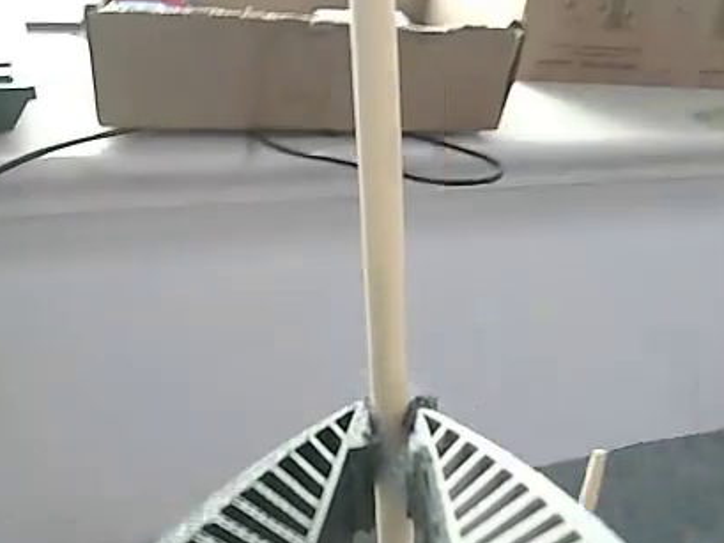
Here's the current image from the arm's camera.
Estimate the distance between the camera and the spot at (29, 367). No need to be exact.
0.42 m
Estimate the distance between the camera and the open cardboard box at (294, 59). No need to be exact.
0.35 m
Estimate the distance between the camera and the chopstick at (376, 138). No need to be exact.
0.13 m
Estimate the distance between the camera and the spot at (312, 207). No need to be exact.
0.41 m
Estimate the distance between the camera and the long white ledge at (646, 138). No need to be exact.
0.42 m
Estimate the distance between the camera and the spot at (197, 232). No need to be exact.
0.40 m
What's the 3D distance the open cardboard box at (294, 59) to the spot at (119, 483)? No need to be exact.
0.27 m
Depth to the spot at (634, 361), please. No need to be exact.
0.55 m
